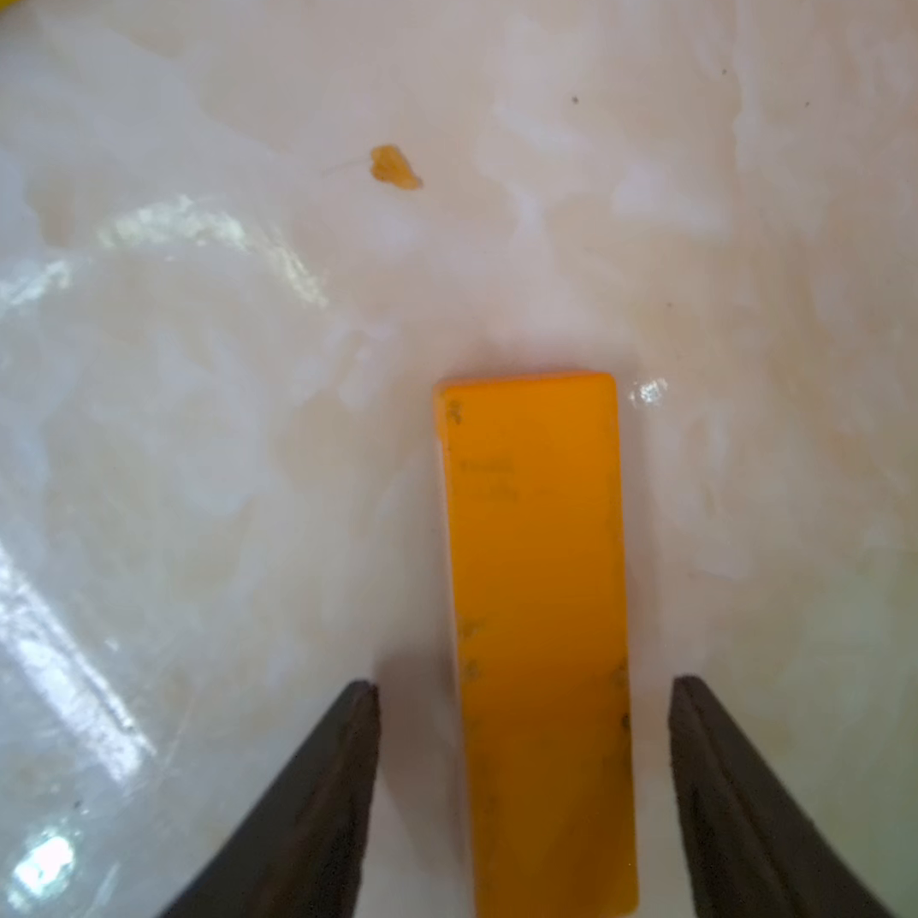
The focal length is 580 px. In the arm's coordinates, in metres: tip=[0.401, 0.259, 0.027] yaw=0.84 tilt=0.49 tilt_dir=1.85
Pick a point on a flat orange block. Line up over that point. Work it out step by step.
Flat orange block: pixel (538, 601)
Where the gripper would land: (515, 722)
Offset right in the picture ≈ 0.003 m
Offset up in the picture ≈ 0.020 m
Picture right, in the arm's axes = (cos(yaw), sin(yaw)) = (cos(0.84), sin(0.84)) = (0.667, 0.745)
Picture up, in the arm's axes = (-sin(yaw), cos(yaw)) = (-0.745, 0.667)
Move = offset right * picture right + offset up * picture up = 0.003 * (0.667, 0.745) + 0.020 * (-0.745, 0.667) = (-0.013, 0.016) m
Target = tip + move = (0.401, 0.259) + (-0.013, 0.016) = (0.388, 0.275) m
Distance to move = sqrt((-0.013)^2 + 0.016^2) = 0.021 m
Lined up before the move (within 0.02 m)? 0.021 >= 0.02, so no
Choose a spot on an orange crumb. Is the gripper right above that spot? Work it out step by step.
Orange crumb: pixel (395, 168)
Where the gripper would land: (515, 722)
Offset right in the picture ≈ -0.018 m
Offset up in the picture ≈ 0.086 m
Picture right, in the arm's axes = (cos(yaw), sin(yaw)) = (cos(0.84), sin(0.84)) = (0.667, 0.745)
Picture up, in the arm's axes = (-sin(yaw), cos(yaw)) = (-0.745, 0.667)
Move = offset right * picture right + offset up * picture up = -0.018 * (0.667, 0.745) + 0.086 * (-0.745, 0.667) = (-0.076, 0.044) m
Target = tip + move = (0.401, 0.259) + (-0.076, 0.044) = (0.325, 0.303) m
Distance to move = sqrt((-0.076)^2 + 0.044^2) = 0.088 m
Lined up (within 0.02 m)? 0.088 >= 0.02, so no
